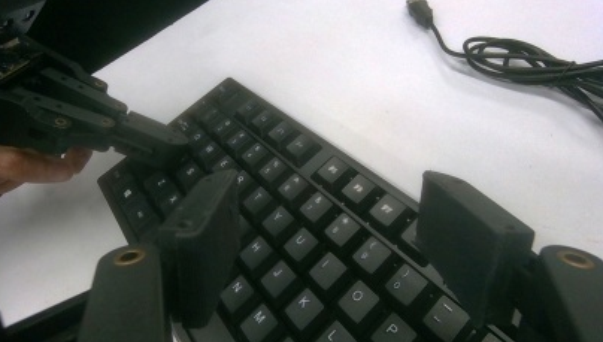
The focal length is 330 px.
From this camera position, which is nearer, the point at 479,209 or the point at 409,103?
the point at 479,209

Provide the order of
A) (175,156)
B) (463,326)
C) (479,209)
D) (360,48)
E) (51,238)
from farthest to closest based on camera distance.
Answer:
(360,48)
(51,238)
(175,156)
(463,326)
(479,209)

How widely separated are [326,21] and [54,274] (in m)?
0.301

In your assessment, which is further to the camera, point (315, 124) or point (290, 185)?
point (315, 124)

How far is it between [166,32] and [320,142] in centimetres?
29.5

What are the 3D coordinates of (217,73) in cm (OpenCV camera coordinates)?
(-7.9, -9.1, 30.4)

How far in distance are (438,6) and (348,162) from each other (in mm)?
197

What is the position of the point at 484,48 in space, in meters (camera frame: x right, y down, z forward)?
(0.129, -0.086, 0.227)

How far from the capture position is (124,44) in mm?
425

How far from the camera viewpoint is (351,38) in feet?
0.944

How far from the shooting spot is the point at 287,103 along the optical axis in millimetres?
256

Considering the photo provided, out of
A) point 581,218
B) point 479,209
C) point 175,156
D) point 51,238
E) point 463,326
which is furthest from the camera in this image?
point 51,238

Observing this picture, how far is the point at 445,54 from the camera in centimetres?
24.6

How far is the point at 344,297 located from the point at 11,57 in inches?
8.65

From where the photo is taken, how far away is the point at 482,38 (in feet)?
0.757

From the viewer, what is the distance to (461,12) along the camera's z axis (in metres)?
0.272

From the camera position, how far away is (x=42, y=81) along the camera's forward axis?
189mm

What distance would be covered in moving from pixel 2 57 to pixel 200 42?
0.644 ft

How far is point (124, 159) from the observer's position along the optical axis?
235 mm

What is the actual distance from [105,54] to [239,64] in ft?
0.776

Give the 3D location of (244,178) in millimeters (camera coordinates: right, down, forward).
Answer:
(-34, 4, 193)

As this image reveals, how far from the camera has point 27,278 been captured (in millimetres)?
214

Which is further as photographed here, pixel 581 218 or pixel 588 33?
pixel 588 33
